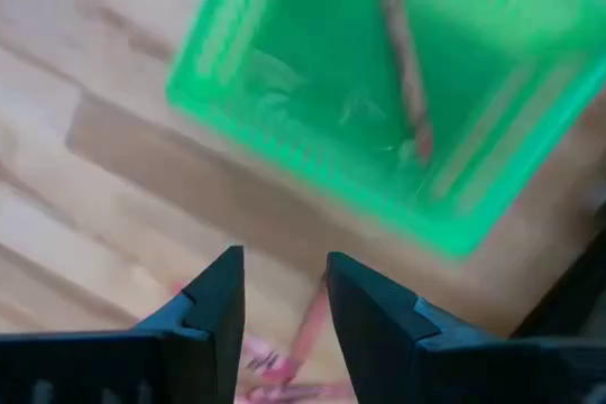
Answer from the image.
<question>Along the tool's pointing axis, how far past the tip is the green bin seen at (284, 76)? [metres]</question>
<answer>0.118 metres</answer>
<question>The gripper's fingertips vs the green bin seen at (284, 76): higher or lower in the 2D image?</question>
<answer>lower</answer>
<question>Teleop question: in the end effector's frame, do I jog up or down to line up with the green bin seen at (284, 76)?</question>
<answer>up</answer>
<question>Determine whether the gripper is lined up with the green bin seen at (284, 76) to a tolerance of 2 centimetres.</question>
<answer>no</answer>
